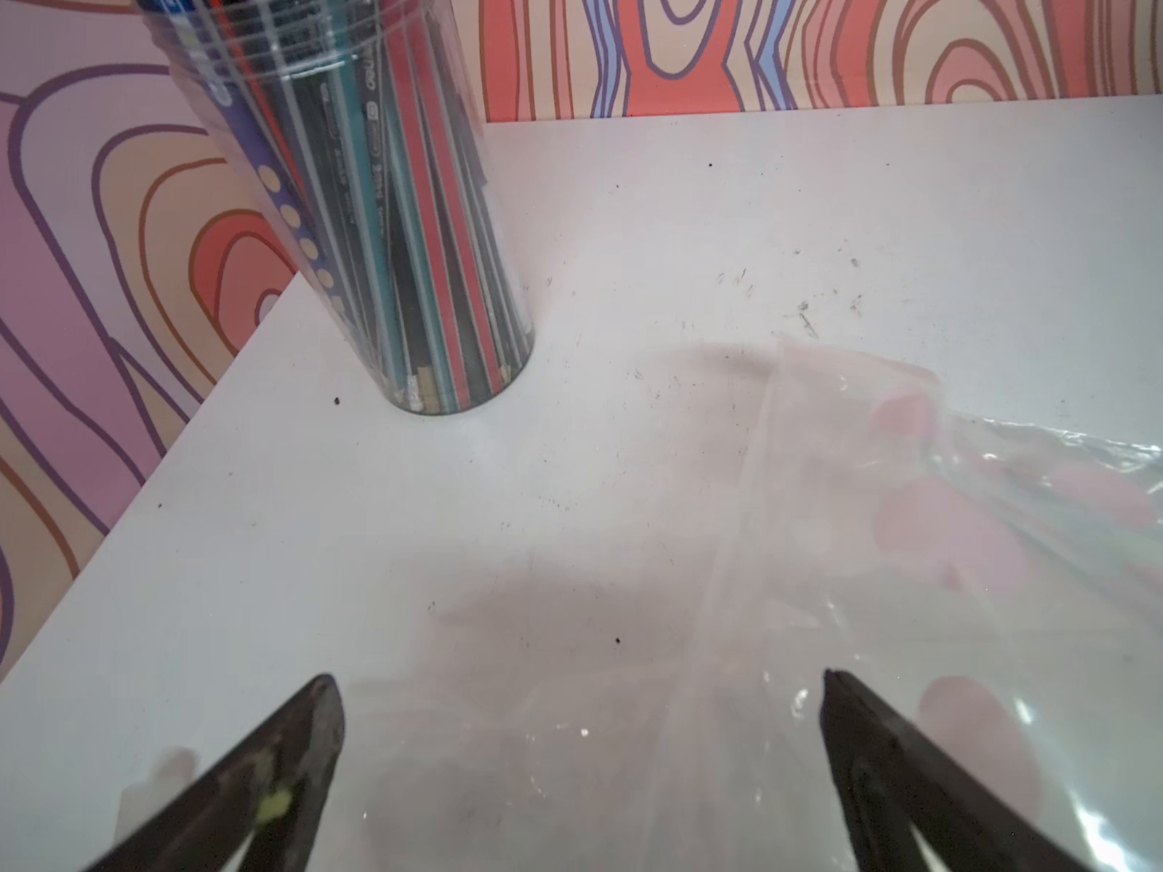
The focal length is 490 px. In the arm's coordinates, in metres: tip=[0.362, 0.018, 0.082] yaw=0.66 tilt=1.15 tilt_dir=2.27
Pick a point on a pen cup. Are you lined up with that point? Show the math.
Pen cup: pixel (326, 89)
Spot straight below the gripper: (600, 757)
Error right in the picture ≈ -0.061 m
Error up in the picture ≈ 0.126 m
Picture right, in the arm's axes = (cos(yaw), sin(yaw)) = (cos(0.66), sin(0.66)) = (0.790, 0.613)
Picture up, in the arm's axes = (-sin(yaw), cos(yaw)) = (-0.613, 0.790)
Move = error right × picture right + error up × picture up = -0.061 × (0.790, 0.613) + 0.126 × (-0.613, 0.790) = (-0.125, 0.062) m
New position = tip + move = (0.362, 0.018) + (-0.125, 0.062) = (0.237, 0.080) m
Distance to move = √((-0.125)² + 0.062²) = 0.140 m
Lined up (within 0.02 m)? 0.140 ≥ 0.02, so no
